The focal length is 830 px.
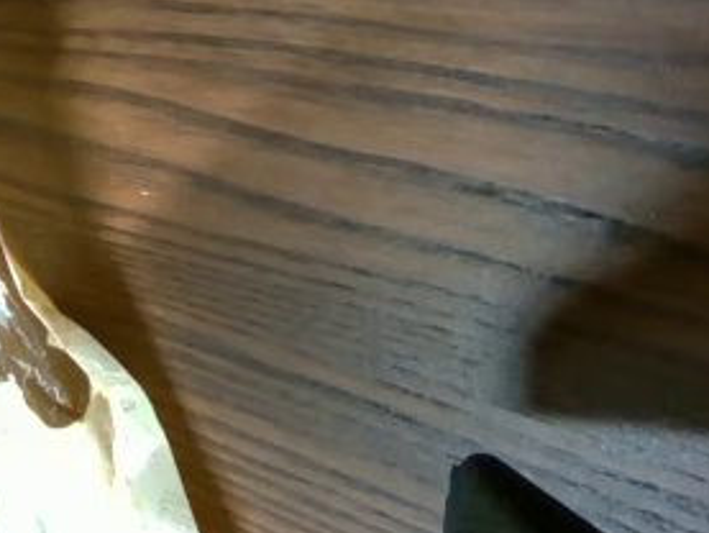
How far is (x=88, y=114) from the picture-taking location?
116 millimetres

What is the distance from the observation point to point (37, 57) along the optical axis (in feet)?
0.38

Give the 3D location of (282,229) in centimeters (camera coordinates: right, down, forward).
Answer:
(-1.0, -0.5, 11.2)

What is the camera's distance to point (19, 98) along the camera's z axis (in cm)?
12.0

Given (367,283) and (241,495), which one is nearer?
(367,283)

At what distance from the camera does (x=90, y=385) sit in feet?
0.44

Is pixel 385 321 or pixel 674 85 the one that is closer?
pixel 674 85

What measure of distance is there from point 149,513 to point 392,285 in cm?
6.5

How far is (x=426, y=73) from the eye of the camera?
0.09 metres

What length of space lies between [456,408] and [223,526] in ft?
0.20

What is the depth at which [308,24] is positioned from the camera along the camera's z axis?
0.10m

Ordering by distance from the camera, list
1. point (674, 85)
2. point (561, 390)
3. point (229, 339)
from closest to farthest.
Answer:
point (674, 85)
point (561, 390)
point (229, 339)

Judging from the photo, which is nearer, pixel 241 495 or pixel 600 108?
pixel 600 108

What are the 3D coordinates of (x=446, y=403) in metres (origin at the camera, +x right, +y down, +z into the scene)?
(0.011, 0.018, 0.116)

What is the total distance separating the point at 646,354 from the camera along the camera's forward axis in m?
0.10

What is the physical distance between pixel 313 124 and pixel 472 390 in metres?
0.04

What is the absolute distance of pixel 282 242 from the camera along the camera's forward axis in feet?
0.37

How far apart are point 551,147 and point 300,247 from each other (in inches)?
1.40

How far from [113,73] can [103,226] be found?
27mm

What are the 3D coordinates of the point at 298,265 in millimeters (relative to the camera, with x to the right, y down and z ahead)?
(-8, 0, 114)

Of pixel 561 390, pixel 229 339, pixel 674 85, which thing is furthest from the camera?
pixel 229 339

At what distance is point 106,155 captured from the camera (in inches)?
4.66
